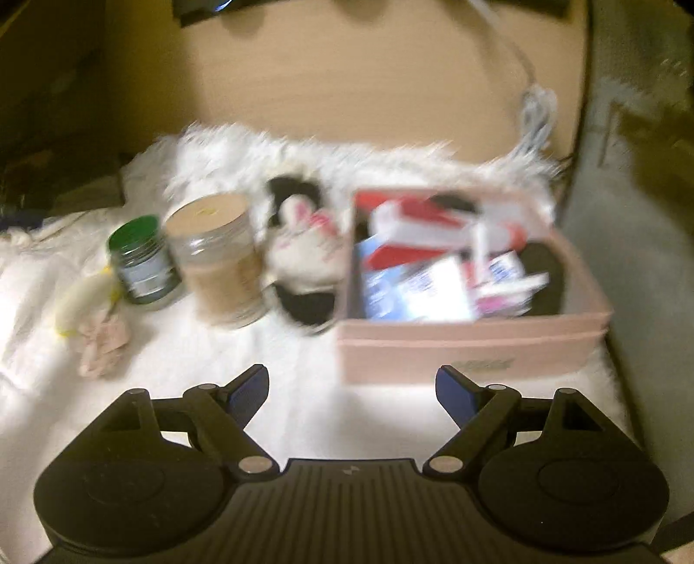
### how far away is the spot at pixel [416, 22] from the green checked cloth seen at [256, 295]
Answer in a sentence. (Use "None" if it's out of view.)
None

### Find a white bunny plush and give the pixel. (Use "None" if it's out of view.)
[304, 250]

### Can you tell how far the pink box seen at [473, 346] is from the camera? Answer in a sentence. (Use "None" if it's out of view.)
It's about 19.1 centimeters away.

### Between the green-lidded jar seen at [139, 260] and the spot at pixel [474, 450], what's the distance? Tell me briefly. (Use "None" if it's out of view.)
About 30.9 centimeters apart.

